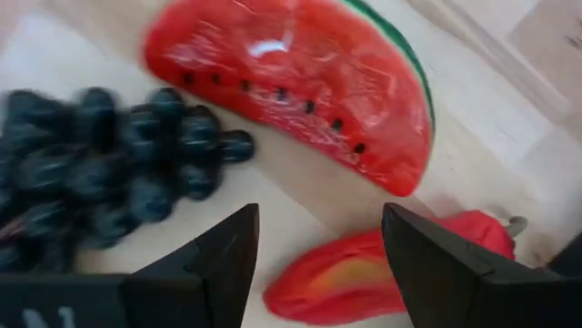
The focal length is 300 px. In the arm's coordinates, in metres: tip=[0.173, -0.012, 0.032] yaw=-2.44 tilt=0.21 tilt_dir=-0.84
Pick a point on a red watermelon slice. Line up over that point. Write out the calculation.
Red watermelon slice: at (300, 82)
Where the gripper would land: (316, 186)
Error right in the image ≈ -0.008 m
Error up in the image ≈ 0.049 m
Image right, in the arm's axes = (cos(yaw), sin(yaw)) = (cos(-2.44), sin(-2.44)) = (-0.764, -0.645)
Image up, in the arm's axes = (-sin(yaw), cos(yaw)) = (0.645, -0.764)
Move = error right · image right + error up · image up = -0.008 · (-0.764, -0.645) + 0.049 · (0.645, -0.764) = (0.038, -0.032) m
Goal = tip + move = (0.173, -0.012) + (0.038, -0.032) = (0.211, -0.044) m
Length of the move = √(0.038² + (-0.032)²) = 0.050 m
Already lined up (within 0.02 m)? 0.050 ≥ 0.02, so no
